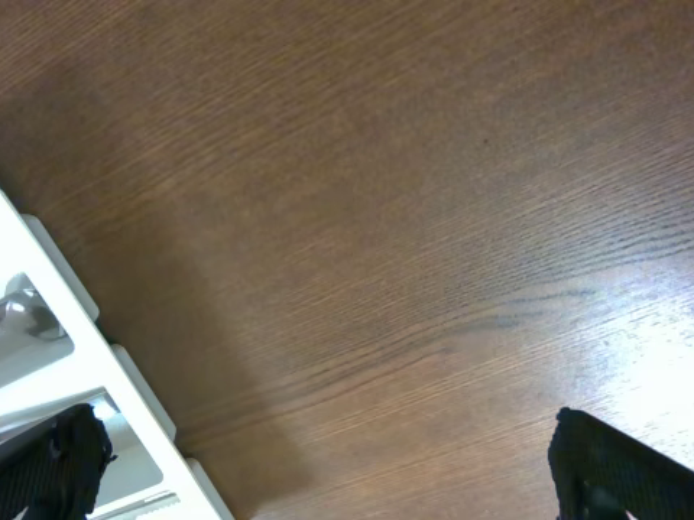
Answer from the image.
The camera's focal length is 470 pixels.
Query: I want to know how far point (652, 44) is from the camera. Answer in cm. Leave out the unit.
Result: 25.5
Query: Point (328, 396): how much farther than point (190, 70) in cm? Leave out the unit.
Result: 5.2
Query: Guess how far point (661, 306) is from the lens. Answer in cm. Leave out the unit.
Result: 29.3
